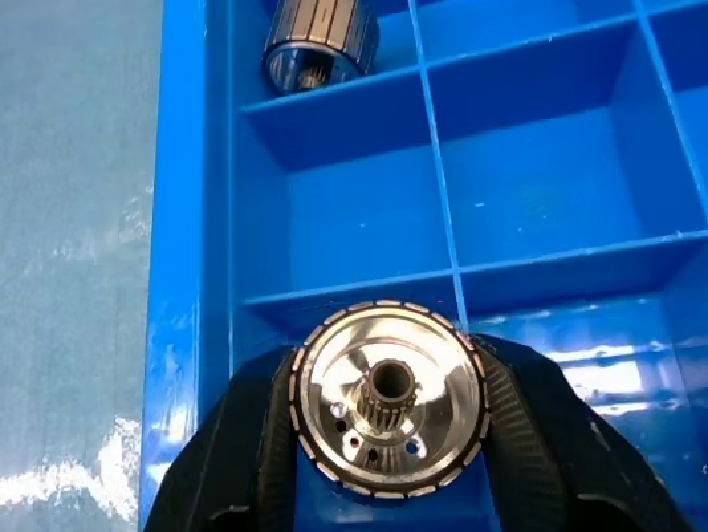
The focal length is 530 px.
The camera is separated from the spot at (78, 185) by 190 millimetres.
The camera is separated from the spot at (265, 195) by 147 millimetres.
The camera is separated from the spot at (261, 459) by 69 millimetres.
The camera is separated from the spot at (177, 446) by 94 millimetres.
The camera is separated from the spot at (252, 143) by 146 millimetres.
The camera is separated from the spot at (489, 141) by 159 millimetres.
